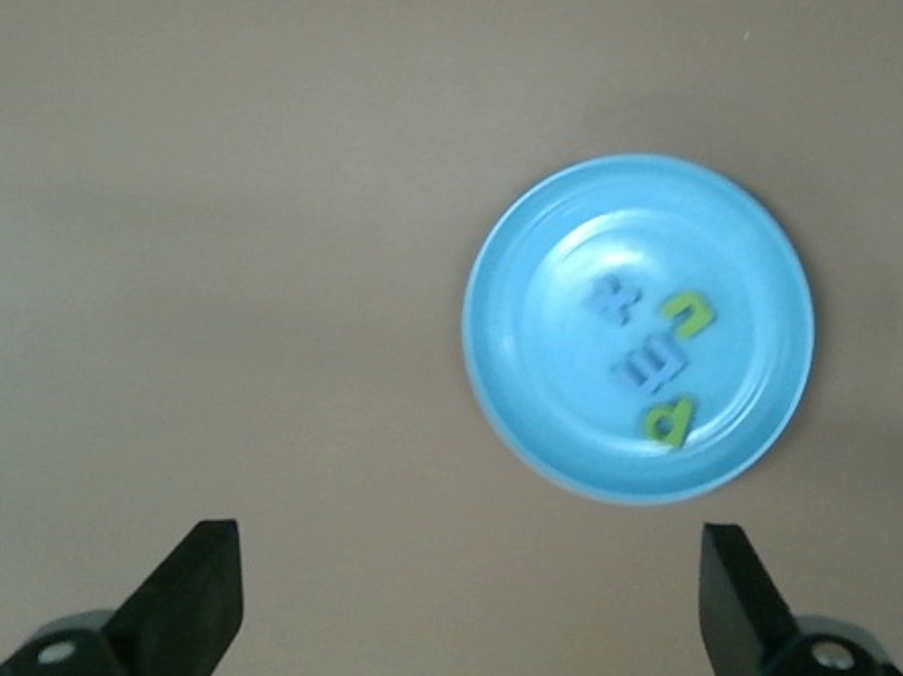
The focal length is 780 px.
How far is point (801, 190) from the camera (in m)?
0.44
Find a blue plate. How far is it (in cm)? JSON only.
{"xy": [640, 302], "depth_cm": 46.3}
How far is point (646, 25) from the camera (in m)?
0.46
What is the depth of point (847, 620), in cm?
44.5
